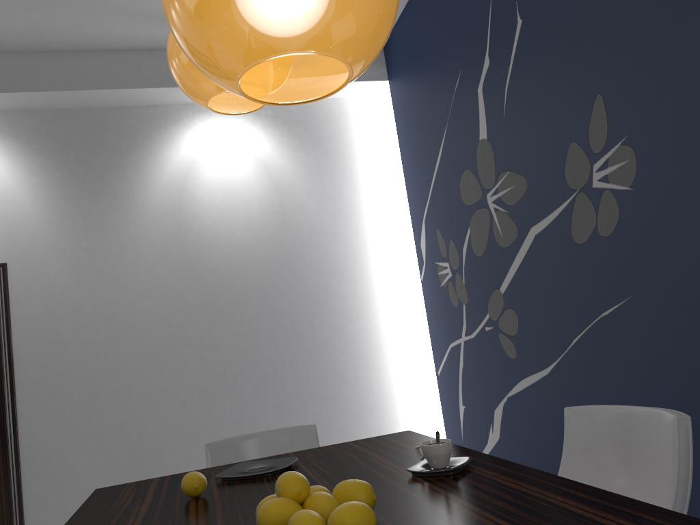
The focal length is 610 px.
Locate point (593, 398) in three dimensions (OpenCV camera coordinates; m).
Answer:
(1.11, 0.62, 2.76)

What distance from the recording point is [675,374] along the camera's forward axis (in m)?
2.27

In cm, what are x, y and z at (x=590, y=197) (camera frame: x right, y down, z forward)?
(104, -28, 263)

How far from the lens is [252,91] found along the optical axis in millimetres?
1022

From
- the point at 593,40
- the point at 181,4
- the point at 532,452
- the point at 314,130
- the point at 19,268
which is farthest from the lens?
the point at 314,130

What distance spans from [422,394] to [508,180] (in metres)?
2.20

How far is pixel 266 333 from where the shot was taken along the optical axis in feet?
15.3

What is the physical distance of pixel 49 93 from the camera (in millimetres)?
4312

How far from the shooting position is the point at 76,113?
15.1ft

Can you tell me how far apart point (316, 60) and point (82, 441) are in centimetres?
398

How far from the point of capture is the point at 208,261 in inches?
183

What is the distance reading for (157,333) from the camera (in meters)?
4.47

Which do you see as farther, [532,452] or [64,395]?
[64,395]

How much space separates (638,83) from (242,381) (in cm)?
335

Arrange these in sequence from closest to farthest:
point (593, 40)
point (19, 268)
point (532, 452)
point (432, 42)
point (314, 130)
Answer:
point (593, 40) → point (532, 452) → point (432, 42) → point (19, 268) → point (314, 130)

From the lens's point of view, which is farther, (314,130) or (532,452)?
(314,130)

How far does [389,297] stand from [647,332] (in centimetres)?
269

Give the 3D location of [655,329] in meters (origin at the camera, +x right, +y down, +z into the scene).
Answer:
(1.18, 0.26, 2.34)

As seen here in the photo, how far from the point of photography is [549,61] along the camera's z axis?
9.23 ft

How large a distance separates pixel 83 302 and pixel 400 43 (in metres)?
3.03

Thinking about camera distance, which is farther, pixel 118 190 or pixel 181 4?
pixel 118 190

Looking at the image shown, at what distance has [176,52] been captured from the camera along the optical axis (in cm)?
162

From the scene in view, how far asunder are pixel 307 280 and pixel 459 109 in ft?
5.99
